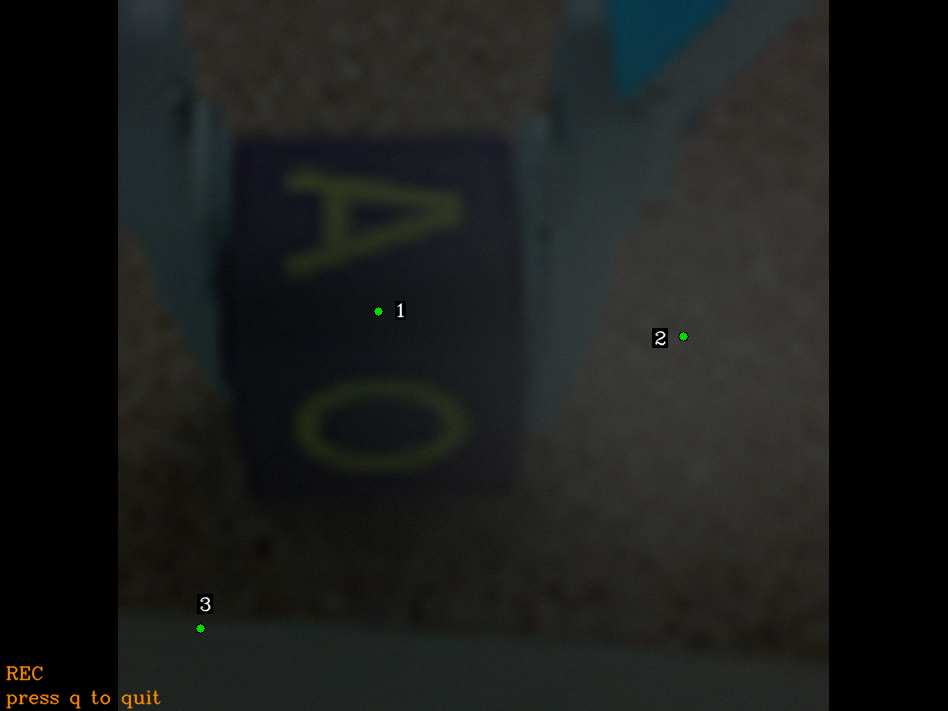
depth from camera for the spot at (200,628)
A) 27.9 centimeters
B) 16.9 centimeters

B

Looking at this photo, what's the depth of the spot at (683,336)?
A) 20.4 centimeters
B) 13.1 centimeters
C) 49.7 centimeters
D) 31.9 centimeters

A

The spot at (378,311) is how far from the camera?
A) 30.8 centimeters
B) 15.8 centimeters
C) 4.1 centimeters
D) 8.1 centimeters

B

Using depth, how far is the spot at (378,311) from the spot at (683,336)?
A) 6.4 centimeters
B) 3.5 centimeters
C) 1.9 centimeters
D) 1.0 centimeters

A

